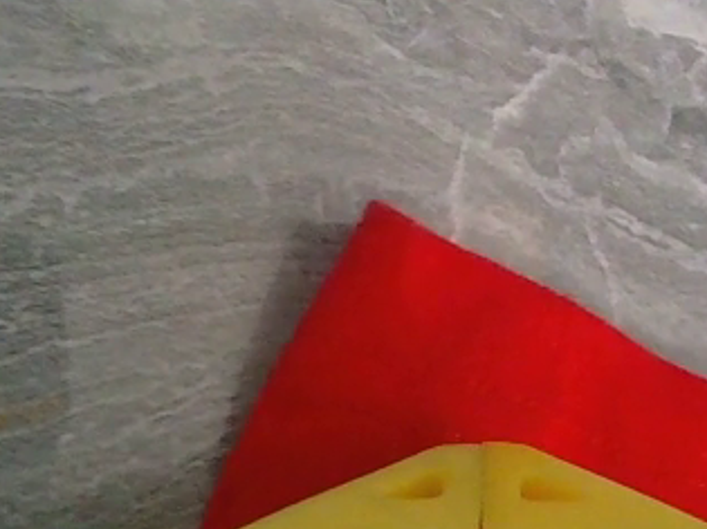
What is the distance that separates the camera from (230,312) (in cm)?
9.7

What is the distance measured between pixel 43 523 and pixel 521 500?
0.146ft

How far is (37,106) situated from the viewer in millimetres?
90

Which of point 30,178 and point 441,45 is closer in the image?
point 30,178

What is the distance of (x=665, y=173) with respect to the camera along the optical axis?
0.125m

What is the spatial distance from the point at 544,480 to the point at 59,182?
0.055 meters

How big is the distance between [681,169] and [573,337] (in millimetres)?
35

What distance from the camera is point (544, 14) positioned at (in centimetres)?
11.8

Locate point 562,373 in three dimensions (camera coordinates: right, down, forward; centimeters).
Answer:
(2.6, 1.4, 11.0)

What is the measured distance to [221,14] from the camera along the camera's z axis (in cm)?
9.9

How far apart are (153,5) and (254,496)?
0.174 feet

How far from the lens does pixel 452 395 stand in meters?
0.103

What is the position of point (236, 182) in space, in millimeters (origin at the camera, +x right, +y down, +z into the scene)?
(-13, -9, 98)

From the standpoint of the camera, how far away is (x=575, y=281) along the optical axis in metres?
0.117

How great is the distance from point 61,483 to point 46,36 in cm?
4.4

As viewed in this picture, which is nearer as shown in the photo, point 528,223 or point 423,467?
point 423,467

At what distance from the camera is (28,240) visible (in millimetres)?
89

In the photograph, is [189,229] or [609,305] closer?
[189,229]

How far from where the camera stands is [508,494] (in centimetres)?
7.9

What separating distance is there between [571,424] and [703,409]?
0.023m

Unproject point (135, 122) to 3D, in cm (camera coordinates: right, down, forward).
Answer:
(-2.3, -1.5, 9.4)
